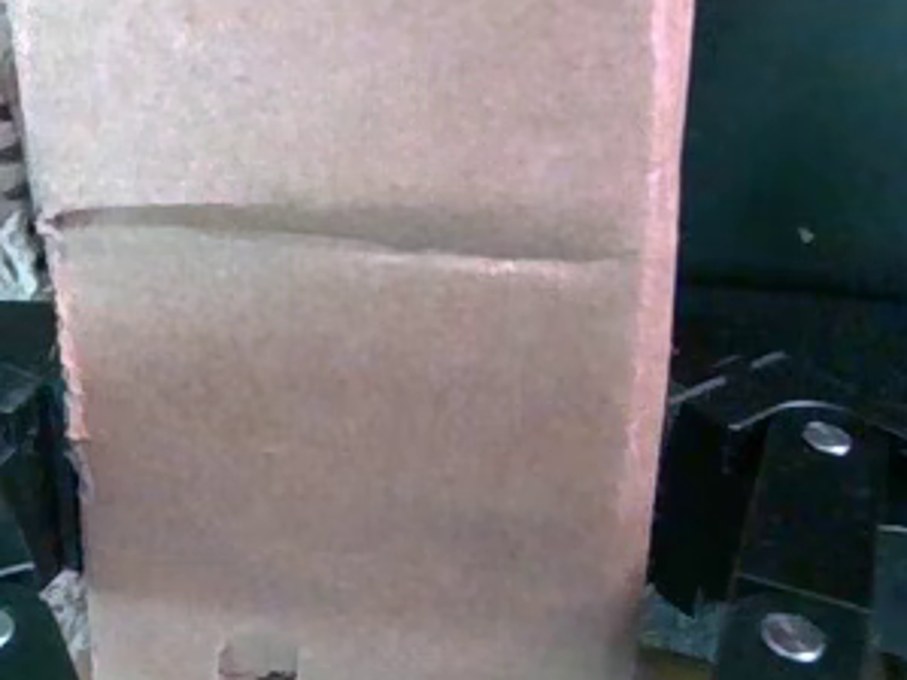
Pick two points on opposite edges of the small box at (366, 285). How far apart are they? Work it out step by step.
Real size ≈ 6.2 cm
Edges: (57, 330), (676, 242)
Apparent size = √((676 − 57)² + (330 − 242)²) = 625 px
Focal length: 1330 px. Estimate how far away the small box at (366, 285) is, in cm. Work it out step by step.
Distance = focal length × real size ÷ apparent size = 1330 × 6.2 ÷ 625 = 13.2 cm
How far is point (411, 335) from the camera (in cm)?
12.5
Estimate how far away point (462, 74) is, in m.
0.115
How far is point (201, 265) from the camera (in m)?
0.129
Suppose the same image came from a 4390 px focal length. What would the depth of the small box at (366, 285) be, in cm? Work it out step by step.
Distance = focal length × real size ÷ apparent size = 4390 × 6.2 ÷ 625 = 43.5 cm
